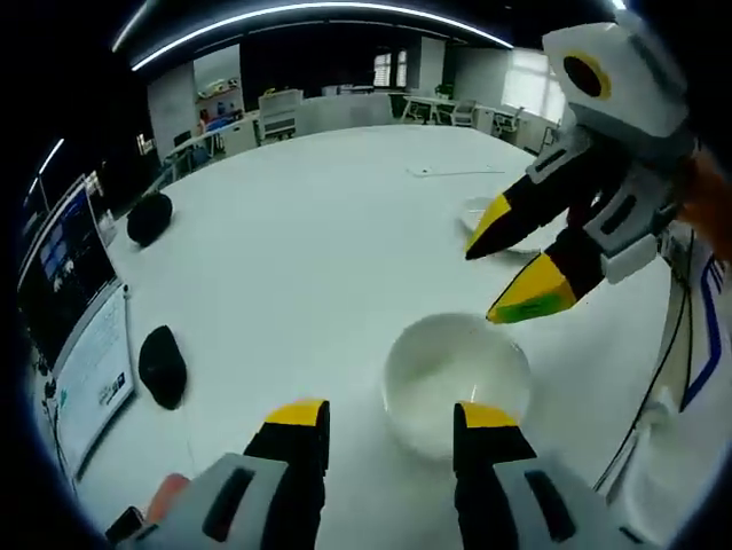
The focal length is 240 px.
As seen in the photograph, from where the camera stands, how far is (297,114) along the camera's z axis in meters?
0.840

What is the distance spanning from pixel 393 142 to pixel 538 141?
485.6 cm

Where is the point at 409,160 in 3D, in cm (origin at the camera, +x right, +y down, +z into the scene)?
(10.6, -29.4, 56.6)

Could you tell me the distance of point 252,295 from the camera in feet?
0.884

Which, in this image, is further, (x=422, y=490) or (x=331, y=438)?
(x=331, y=438)

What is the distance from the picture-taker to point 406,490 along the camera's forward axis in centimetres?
12.5

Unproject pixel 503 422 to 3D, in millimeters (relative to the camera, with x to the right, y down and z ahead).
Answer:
(54, 58, 72)

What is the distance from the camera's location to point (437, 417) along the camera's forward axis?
0.525 feet

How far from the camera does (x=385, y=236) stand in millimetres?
336

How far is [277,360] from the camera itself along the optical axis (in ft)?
0.691

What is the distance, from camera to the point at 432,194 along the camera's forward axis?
0.429 metres

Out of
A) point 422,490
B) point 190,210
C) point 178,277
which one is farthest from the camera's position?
point 190,210

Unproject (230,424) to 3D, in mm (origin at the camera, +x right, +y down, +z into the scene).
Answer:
(-126, 130, 163)

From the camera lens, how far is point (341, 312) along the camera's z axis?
0.248 metres

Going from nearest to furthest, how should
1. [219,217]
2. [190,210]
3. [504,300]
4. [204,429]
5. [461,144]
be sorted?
[504,300] < [204,429] < [219,217] < [190,210] < [461,144]

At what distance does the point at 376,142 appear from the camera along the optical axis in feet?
2.302

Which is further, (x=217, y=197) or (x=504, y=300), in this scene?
(x=217, y=197)

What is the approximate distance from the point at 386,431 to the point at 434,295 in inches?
6.03

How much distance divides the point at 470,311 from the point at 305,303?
0.591 ft

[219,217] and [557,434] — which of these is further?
[219,217]

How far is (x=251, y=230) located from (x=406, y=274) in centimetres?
26.4

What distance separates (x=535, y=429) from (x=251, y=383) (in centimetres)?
26.7

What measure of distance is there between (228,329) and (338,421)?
158 millimetres
